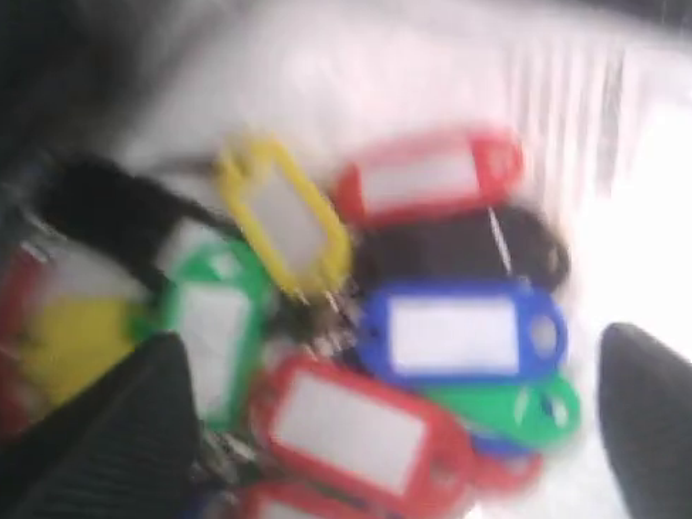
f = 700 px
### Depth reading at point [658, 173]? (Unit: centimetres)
26.7

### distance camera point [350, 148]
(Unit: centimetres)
27.7

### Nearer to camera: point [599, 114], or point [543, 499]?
point [543, 499]

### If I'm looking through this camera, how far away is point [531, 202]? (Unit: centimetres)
26.3

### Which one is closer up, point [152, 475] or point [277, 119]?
point [152, 475]

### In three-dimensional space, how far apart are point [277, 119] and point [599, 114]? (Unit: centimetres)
13.3

